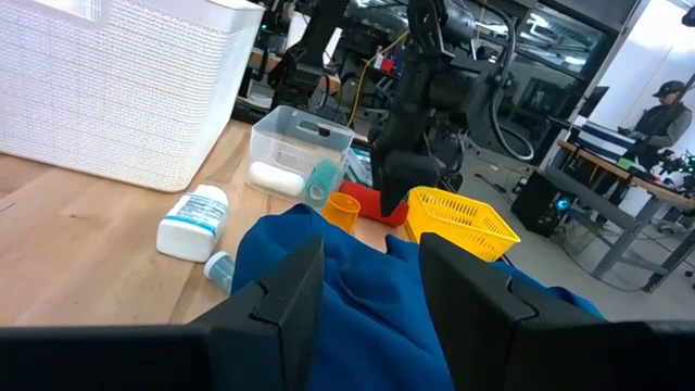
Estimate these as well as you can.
point [564, 255] depth estimate: 293.3 cm.
deeper object, point [675, 102] vs point [470, 207]: Point [675, 102].
point [391, 185] z distance from camera: 45.1 cm.
spatial distance point [675, 102] to point [128, 224]: 406.7 cm.
lens-to-point [174, 91] distance: 35.2 cm.
camera-to-point [124, 317] distance: 25.5 cm.
distance from camera to point [128, 224]: 34.2 cm.
